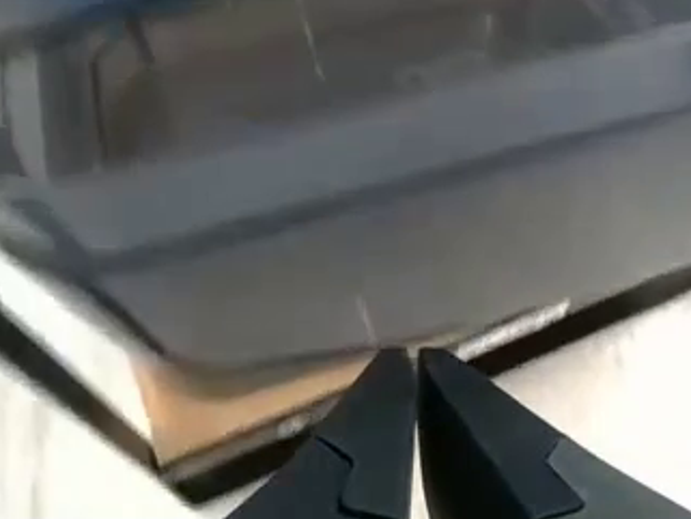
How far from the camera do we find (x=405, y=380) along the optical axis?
92mm

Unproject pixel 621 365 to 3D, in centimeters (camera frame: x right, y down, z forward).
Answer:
(9.4, 3.6, 23.5)

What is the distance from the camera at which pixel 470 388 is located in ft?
0.289

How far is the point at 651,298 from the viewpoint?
0.243 meters

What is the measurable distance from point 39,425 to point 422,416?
18.2 centimetres

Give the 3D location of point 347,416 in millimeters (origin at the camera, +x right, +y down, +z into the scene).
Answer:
(0, 18, 79)

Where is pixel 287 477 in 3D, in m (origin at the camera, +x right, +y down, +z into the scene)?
(-0.005, 0.021, 0.066)

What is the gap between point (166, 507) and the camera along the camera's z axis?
0.218 meters

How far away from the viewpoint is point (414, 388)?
0.090 meters

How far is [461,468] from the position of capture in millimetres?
79

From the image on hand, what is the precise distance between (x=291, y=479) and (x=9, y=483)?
19.5 cm

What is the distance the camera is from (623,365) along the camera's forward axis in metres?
0.235

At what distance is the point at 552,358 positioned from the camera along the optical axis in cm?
23.7

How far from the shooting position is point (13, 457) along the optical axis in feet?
0.747
